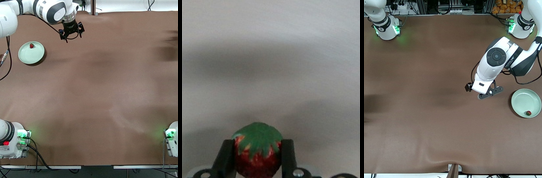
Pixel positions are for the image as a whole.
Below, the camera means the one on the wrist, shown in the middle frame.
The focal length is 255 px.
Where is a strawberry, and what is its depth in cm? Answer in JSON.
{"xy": [257, 152], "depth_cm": 13.8}
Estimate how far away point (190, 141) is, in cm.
18.8
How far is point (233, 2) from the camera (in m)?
0.18
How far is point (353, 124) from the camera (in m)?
0.18
